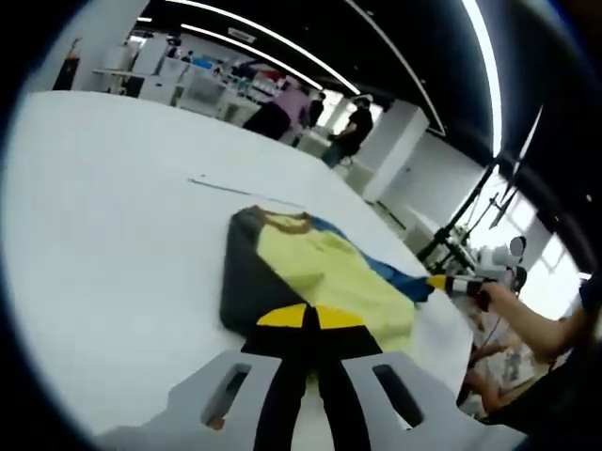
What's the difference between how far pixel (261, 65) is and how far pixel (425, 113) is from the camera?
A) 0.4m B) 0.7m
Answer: B)
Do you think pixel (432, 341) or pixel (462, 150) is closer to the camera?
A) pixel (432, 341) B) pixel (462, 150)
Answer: A)
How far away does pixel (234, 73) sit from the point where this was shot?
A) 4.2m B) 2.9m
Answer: A)
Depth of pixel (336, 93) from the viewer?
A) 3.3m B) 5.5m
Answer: B)
